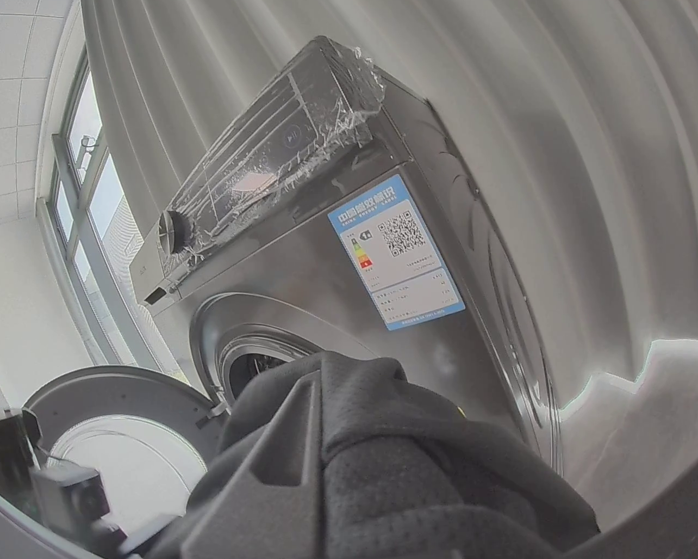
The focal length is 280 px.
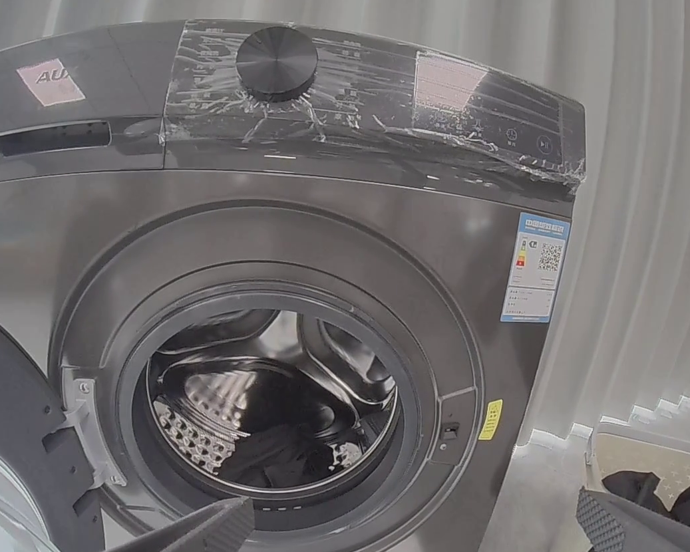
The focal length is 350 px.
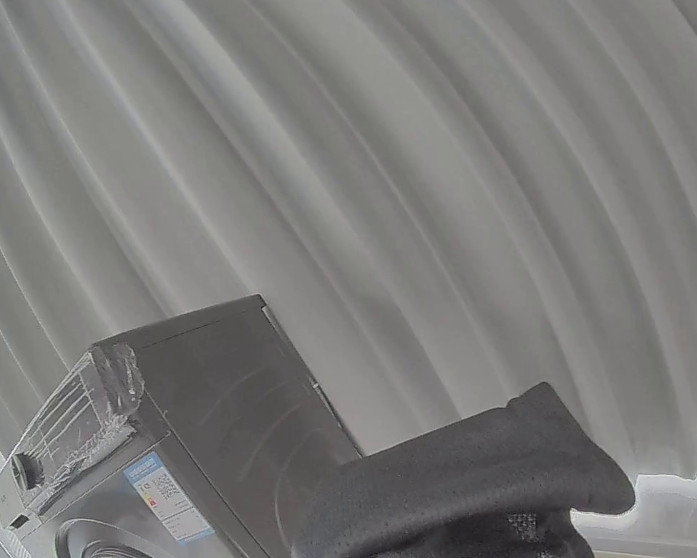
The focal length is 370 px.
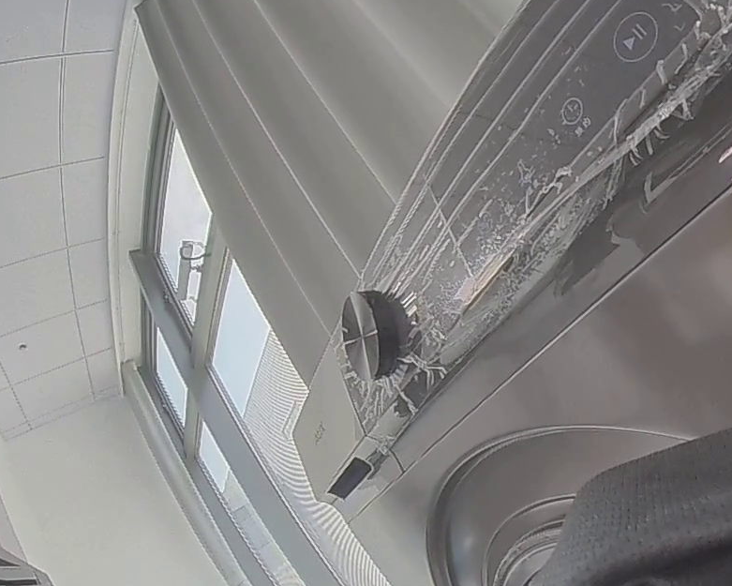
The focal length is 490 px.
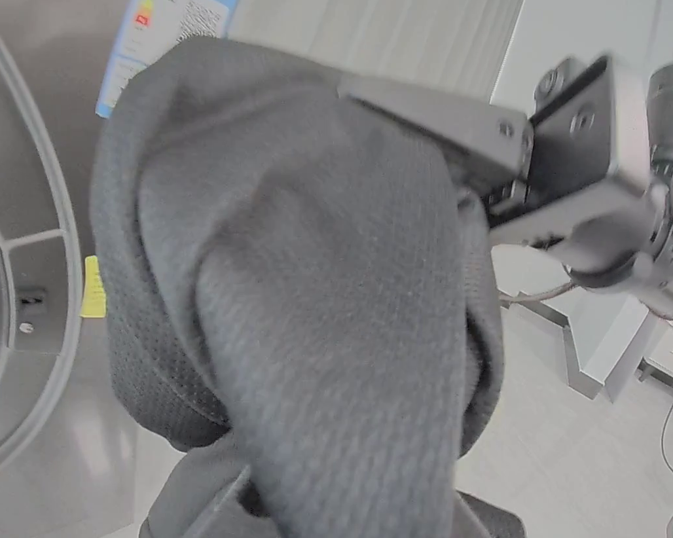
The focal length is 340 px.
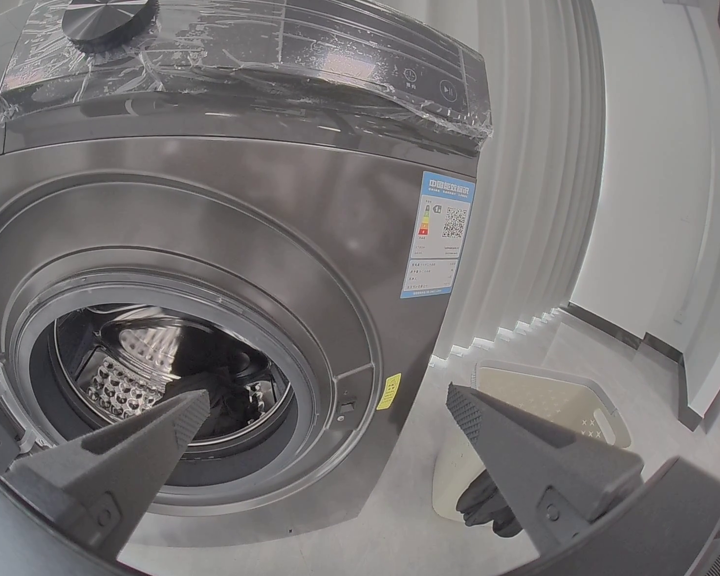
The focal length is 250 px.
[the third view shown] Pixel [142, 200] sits 816 mm from the camera.
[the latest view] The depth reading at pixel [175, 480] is 243 mm.
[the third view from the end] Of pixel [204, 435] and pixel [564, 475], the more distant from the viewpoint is pixel [204, 435].
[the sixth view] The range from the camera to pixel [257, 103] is 116 mm.
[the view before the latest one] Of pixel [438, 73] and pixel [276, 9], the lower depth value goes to pixel [276, 9].
